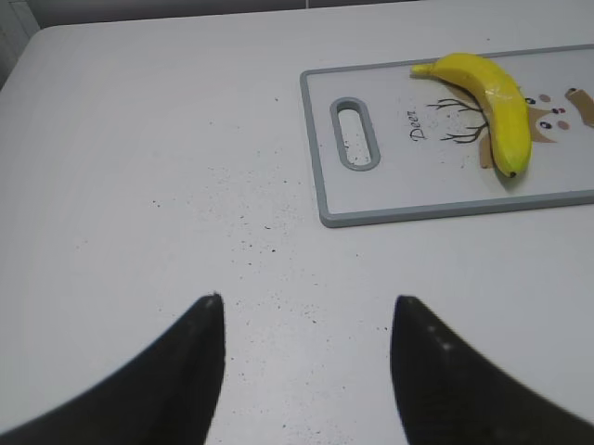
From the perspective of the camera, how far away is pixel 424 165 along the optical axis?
0.442 metres

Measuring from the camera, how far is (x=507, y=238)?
1.296 ft

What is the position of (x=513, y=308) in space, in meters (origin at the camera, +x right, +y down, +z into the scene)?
(0.165, 0.077, 0.355)

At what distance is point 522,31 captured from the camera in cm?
58.9

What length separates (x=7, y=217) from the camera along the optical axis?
43.2 cm

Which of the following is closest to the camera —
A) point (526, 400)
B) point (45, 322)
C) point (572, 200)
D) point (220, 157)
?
point (526, 400)

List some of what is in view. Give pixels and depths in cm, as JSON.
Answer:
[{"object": "cutting board", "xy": [445, 209], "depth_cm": 40.9}, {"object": "slot handle", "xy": [355, 134], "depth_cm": 47.8}]

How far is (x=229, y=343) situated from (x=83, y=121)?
323 mm

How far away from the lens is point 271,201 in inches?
16.98

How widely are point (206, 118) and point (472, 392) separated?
47.3 centimetres

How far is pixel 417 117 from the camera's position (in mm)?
486

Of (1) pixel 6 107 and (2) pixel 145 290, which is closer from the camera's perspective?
(2) pixel 145 290

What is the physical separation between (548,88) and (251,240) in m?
0.370

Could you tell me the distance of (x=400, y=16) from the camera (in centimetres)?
62.3

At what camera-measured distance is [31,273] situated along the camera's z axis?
392mm

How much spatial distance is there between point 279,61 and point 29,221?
33.2 cm

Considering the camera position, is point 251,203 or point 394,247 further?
point 251,203

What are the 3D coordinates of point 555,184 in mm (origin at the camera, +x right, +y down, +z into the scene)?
(234, -23, 422)
